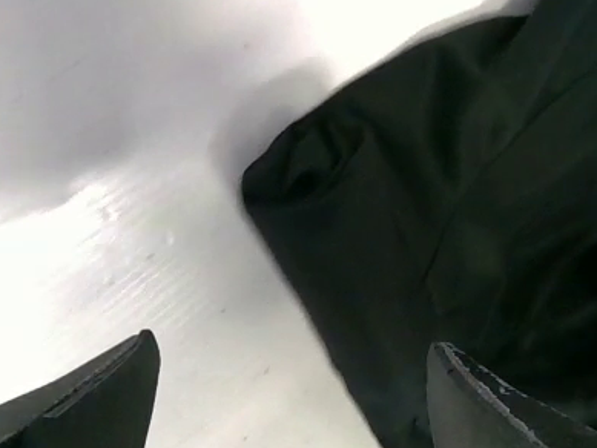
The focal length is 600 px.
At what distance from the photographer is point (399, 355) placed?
0.277m

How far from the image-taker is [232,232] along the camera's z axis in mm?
223

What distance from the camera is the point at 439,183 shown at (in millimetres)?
255

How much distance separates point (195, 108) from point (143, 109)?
17 mm

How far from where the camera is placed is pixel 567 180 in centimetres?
30.0

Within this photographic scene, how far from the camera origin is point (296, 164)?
0.221 m

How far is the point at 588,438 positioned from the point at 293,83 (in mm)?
159

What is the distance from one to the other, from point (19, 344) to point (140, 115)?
0.086 m

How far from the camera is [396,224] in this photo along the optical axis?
254mm

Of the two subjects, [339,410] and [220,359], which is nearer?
[220,359]

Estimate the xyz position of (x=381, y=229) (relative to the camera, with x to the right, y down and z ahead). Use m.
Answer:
(0.034, 0.002, 0.249)

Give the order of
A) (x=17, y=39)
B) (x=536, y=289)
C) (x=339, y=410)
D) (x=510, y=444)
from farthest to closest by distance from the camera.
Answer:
1. (x=536, y=289)
2. (x=339, y=410)
3. (x=17, y=39)
4. (x=510, y=444)

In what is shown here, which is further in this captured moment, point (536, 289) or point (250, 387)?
point (536, 289)

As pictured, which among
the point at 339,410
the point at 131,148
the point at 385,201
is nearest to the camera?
the point at 131,148

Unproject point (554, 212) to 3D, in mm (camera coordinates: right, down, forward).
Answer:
(132, -6, 306)

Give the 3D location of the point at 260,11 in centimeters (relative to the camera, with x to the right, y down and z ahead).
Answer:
(-1.2, -6.8, 19.9)

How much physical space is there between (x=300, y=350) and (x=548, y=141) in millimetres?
153

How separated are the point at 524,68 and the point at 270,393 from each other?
0.176 m

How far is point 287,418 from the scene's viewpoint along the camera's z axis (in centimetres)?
27.3

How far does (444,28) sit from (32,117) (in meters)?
0.152

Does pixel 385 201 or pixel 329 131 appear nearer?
pixel 329 131

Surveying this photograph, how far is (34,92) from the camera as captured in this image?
0.574 ft

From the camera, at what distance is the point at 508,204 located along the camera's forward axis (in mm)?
285
